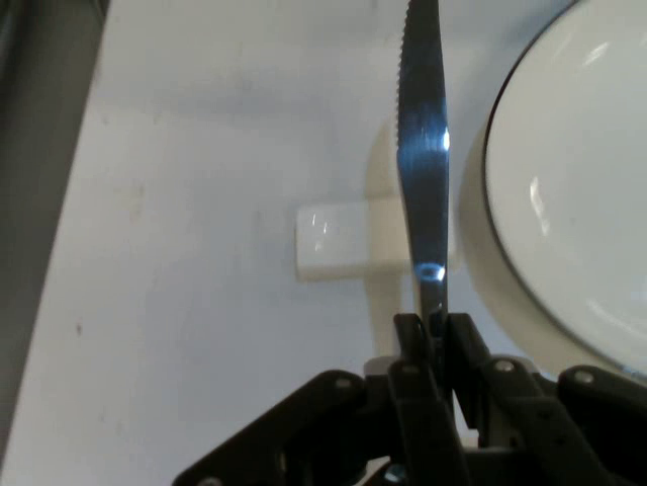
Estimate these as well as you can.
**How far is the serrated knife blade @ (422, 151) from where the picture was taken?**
~6.6 inches

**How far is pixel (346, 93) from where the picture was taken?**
~12.9 inches

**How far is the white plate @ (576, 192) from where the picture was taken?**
~10.8 inches

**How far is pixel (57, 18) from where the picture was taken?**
~15.9 inches

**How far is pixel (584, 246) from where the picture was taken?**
~10.5 inches

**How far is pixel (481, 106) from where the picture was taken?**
~12.2 inches

